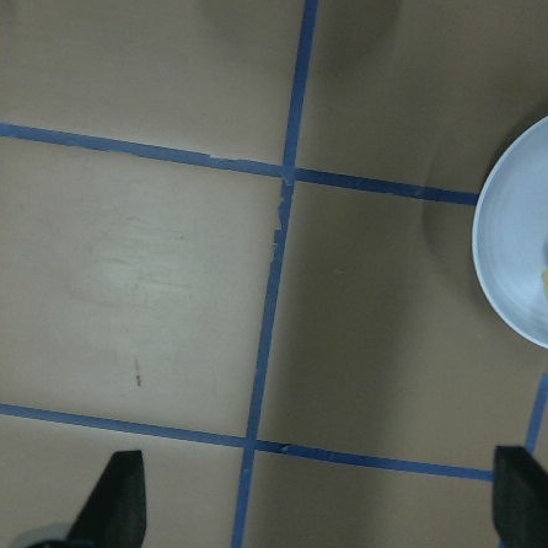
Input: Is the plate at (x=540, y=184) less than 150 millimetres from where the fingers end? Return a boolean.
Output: false
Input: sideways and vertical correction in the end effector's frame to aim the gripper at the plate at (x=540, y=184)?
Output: 196 millimetres to the right, 80 millimetres up
